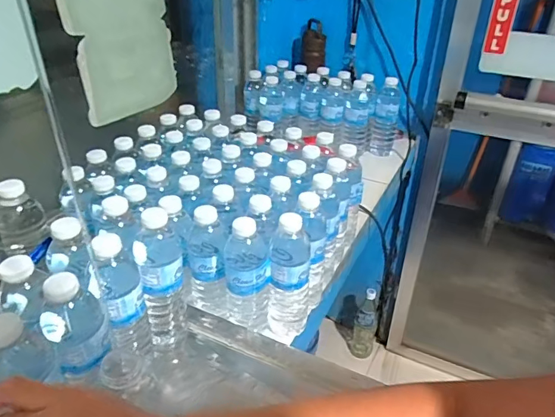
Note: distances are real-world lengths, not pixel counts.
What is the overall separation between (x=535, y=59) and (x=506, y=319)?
1.283 m

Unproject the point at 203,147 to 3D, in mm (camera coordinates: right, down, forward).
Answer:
(-131, -109, 802)

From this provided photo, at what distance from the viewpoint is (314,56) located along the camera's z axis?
126.3cm

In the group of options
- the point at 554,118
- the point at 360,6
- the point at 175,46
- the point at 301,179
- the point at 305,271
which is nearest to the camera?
the point at 305,271

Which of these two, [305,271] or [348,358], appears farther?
[348,358]

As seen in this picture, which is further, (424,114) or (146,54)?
(424,114)

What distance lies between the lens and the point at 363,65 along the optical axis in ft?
4.082

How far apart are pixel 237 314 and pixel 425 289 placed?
63.18 inches

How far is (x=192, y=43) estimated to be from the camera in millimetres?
1304

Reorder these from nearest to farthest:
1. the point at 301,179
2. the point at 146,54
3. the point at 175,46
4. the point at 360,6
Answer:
the point at 301,179, the point at 146,54, the point at 360,6, the point at 175,46

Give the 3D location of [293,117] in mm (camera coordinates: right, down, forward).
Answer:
(42, -235, 1157)

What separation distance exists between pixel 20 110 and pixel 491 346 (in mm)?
1847

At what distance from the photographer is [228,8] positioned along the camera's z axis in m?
1.127

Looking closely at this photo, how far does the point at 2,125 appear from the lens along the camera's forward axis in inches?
36.84

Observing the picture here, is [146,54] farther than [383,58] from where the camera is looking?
No

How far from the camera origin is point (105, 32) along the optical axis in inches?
29.91

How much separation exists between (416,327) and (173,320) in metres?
1.483

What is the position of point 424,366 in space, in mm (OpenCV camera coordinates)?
(533, 574, 1630)

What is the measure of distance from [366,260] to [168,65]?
0.971 m

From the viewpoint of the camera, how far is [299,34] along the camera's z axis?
128.2 centimetres

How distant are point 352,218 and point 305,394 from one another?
372mm

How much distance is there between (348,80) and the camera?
1129 millimetres

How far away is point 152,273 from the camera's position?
1.816ft
